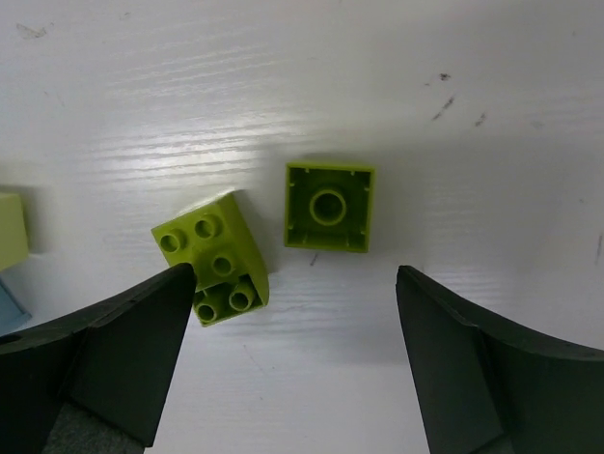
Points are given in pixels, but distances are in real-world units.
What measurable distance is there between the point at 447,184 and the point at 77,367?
5.31 inches

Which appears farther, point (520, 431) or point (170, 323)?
point (170, 323)

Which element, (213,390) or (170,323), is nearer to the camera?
(170,323)

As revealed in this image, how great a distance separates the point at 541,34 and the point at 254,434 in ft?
0.721

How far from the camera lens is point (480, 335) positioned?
7.8 centimetres

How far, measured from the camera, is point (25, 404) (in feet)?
0.207

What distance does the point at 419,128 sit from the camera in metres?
0.146

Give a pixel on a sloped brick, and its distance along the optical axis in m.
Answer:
(213, 252), 0.149 m

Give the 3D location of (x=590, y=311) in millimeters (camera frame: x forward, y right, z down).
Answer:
(157, 122, 36)

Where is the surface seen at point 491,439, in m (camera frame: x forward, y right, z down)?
(0.072, 0.037, 0.041)

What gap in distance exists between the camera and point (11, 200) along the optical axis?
169 millimetres

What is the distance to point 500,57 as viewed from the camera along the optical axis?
135 millimetres

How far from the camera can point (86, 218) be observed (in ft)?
0.579

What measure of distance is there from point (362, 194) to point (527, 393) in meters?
0.094

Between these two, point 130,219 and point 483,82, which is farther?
point 130,219

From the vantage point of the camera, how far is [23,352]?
0.064m

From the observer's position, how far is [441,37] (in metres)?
0.136

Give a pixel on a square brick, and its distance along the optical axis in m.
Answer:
[330,206], 0.145 m

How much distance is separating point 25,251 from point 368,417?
0.183 m
